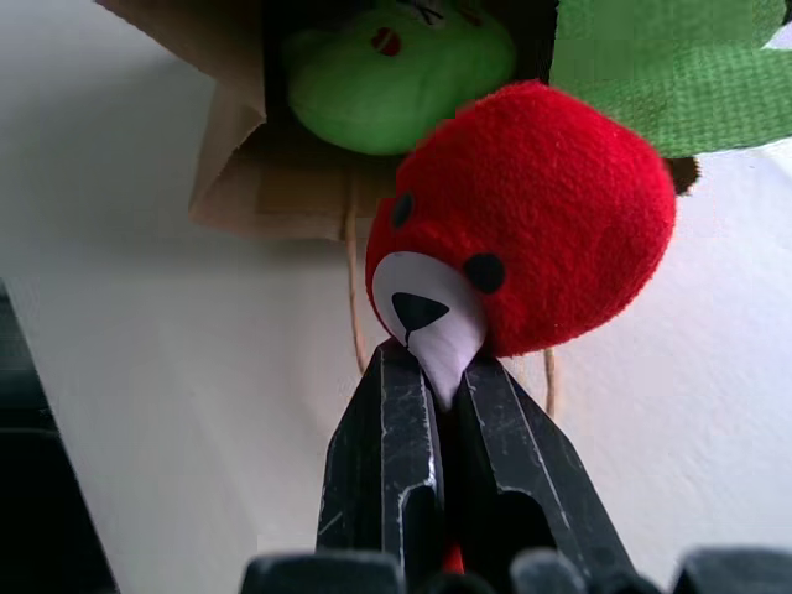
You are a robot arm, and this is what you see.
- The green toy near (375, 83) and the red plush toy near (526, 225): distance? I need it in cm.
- 12.3 centimetres
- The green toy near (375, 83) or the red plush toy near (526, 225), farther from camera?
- the green toy
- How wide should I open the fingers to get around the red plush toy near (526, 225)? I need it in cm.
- 4.7 centimetres
